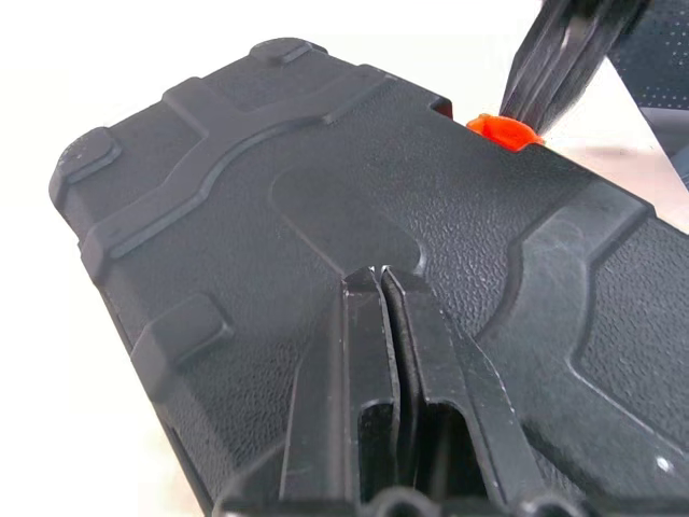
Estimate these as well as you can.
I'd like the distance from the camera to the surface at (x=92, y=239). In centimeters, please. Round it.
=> The surface at (x=92, y=239) sits about 13 cm away.
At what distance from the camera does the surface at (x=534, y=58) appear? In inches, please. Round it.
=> I'd estimate 6 in.
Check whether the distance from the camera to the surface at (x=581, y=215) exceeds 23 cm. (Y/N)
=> N
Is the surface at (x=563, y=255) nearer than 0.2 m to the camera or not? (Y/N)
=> Y
